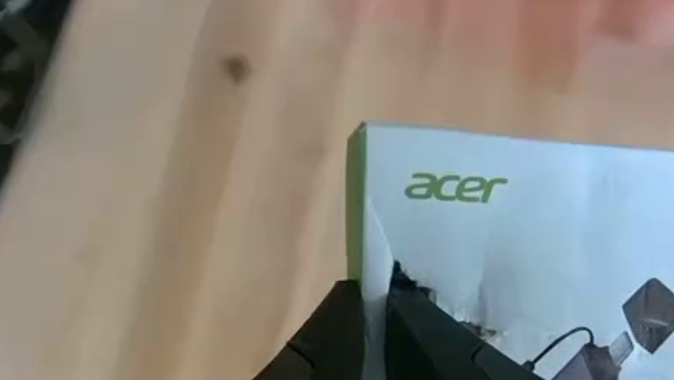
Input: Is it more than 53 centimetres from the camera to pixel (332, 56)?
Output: Nope.
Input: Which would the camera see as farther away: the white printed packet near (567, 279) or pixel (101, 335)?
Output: Pixel (101, 335).
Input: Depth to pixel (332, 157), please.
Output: 26.0 centimetres.
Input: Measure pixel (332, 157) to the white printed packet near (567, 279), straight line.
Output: 16.9 centimetres.
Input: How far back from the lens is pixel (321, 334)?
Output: 7.8 centimetres.
